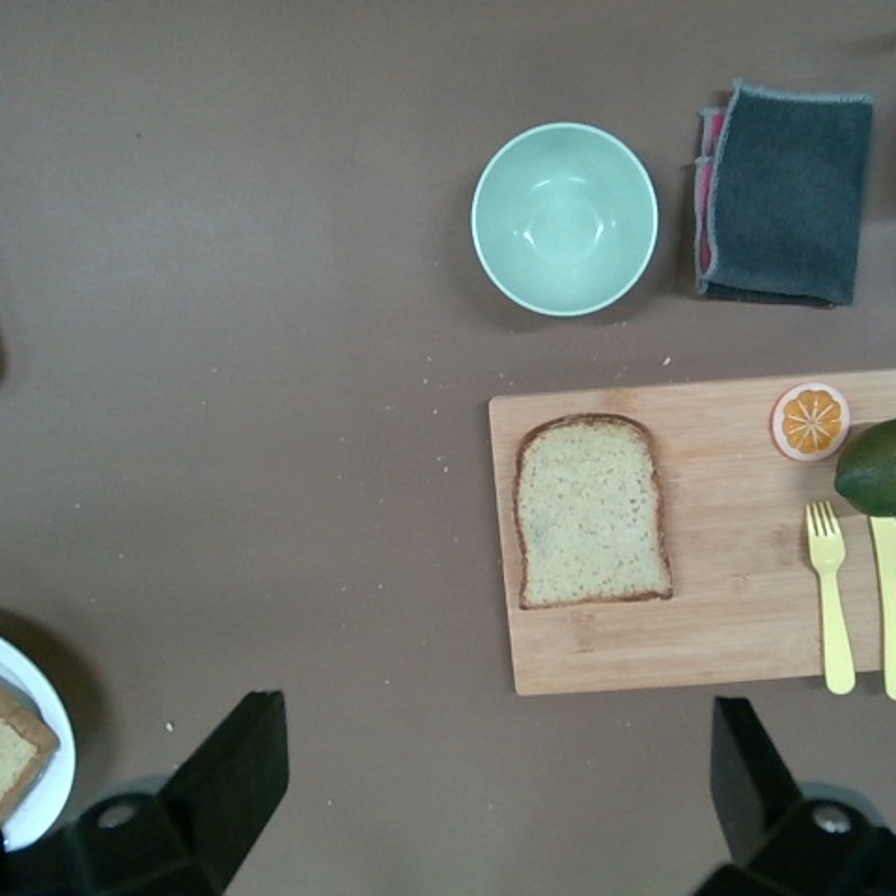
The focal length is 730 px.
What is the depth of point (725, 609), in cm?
55.9
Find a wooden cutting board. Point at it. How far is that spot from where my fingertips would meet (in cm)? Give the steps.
Where the fingertips would meet: at (506, 714), depth: about 16.4 cm
Wooden cutting board: at (738, 620), depth: about 56.0 cm
Forward = object depth - fingertip depth = 56.0 - 16.4 = 39.6 cm
Right of the fingertips: about 15.4 cm
Down from the fingertips: about 7.2 cm
Distance = sqrt(forward^2 + right^2 + down^2) = sqrt(39.6^2 + 15.4^2 + 7.2^2) = 43.1 cm
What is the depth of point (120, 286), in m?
0.525
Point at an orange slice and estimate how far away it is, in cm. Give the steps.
Pixel: (812, 419)
Opposite edges: (771, 421), (848, 421)
Apparent size = 848 - 771 = 77 px
Actual size: about 5.6 cm
Depth = focal length * actual size / apparent size = 730 * 5.6 / 77 = 53.1 cm
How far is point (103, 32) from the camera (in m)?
0.493
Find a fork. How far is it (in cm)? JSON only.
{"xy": [829, 551], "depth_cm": 53.7}
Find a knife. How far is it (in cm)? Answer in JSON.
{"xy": [887, 536], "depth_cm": 54.1}
